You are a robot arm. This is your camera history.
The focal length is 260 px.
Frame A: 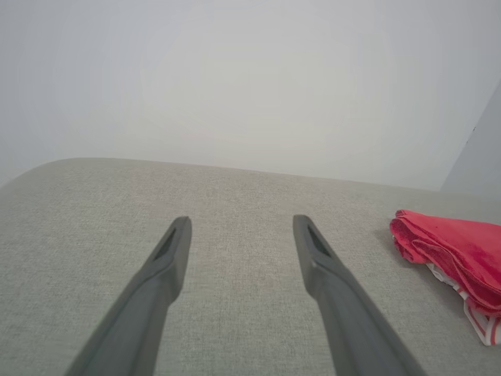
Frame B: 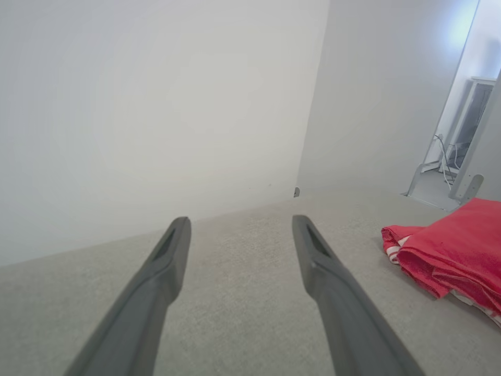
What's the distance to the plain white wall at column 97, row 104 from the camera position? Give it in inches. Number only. 14.7
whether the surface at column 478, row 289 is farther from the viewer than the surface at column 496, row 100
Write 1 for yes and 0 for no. 0
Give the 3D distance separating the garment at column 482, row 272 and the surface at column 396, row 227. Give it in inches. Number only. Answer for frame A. 3.6
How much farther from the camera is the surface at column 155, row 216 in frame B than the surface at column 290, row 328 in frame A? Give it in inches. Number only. 11.4
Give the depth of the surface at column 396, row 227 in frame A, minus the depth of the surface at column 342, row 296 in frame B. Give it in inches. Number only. 9.8
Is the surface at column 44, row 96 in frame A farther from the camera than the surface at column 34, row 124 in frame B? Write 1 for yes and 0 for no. 1
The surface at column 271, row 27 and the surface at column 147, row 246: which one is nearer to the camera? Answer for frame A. surface at column 147, row 246
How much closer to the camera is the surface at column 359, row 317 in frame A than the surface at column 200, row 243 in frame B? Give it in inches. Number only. 9.3
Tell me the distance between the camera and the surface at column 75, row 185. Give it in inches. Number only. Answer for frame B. 15.9
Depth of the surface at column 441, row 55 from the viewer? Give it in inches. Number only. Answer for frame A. 22.8
